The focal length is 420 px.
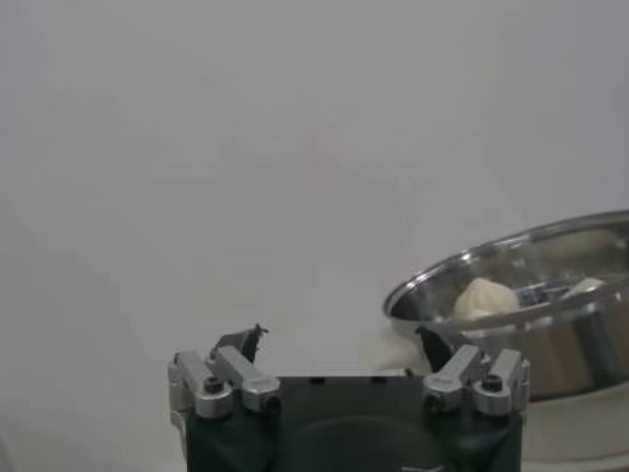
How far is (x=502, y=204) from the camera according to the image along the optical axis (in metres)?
0.723

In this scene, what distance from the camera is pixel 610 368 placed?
1.006ft

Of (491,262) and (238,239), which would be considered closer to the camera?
(491,262)

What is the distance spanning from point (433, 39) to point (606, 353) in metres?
0.580

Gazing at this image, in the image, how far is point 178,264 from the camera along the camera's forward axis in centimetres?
69.3

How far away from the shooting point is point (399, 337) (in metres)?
0.417

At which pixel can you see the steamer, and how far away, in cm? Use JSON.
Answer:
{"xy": [598, 308], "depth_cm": 30.6}

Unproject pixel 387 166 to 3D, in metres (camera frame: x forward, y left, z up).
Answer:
(0.708, -0.123, 0.117)

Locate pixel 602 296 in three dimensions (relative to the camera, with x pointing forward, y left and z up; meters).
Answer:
(0.306, -0.213, -0.045)

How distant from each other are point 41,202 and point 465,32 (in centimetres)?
75.2

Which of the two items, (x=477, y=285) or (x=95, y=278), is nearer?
(x=477, y=285)

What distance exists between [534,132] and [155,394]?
0.786 m

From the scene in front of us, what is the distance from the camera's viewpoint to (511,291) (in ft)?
1.638

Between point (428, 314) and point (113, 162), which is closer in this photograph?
point (428, 314)

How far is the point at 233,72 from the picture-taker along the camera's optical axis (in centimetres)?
68.5

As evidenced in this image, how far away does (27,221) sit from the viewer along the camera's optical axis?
67.0 centimetres

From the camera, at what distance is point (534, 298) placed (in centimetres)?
50.5

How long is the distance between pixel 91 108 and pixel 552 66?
77.8 centimetres
